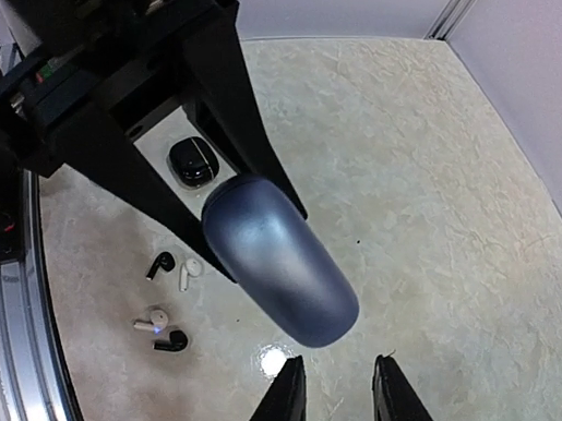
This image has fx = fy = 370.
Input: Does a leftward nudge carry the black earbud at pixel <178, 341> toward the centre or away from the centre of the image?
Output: away from the centre
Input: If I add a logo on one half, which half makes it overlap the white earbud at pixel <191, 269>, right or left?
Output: left
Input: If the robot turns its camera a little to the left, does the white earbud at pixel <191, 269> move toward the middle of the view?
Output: yes
